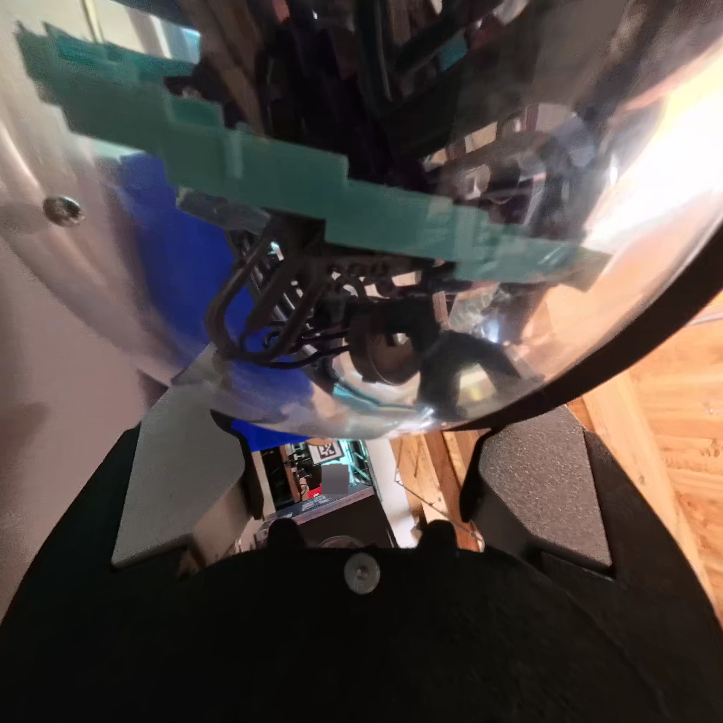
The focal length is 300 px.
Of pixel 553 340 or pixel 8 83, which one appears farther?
pixel 553 340

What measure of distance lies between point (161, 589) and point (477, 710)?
5.0 cm

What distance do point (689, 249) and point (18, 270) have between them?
0.197m

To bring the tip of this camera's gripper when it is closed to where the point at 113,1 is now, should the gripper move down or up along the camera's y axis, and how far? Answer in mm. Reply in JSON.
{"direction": "up", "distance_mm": 28}

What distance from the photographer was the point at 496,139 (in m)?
0.040

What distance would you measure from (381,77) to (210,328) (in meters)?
0.046

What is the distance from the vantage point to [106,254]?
0.047 metres

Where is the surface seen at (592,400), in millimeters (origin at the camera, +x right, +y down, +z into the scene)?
(1846, 309, 2428)

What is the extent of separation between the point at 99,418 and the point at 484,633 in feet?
0.557

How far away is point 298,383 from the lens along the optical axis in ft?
0.205

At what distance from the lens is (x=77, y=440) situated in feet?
0.401

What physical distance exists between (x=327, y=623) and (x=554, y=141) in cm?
7.4

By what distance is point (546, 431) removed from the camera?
3.19 inches

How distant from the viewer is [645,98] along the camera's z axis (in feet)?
0.126

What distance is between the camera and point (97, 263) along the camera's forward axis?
4.7 cm

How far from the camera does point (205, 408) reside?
3.48 inches

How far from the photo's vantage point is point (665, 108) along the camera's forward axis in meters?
0.039

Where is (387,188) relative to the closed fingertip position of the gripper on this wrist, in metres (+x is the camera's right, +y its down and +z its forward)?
(0.003, -0.007, -0.114)

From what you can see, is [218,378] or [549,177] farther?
[218,378]

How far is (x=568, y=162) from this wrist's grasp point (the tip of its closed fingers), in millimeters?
116

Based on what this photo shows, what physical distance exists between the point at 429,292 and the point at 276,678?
5.8 centimetres

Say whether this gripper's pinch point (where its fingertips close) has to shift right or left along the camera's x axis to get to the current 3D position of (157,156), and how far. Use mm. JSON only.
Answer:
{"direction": "left", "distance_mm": 27}

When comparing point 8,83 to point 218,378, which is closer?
point 8,83

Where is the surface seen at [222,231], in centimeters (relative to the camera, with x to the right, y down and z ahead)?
(-2.1, -2.0, 4.6)

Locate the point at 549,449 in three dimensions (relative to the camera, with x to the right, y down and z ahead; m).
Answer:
(0.047, 0.022, 0.076)
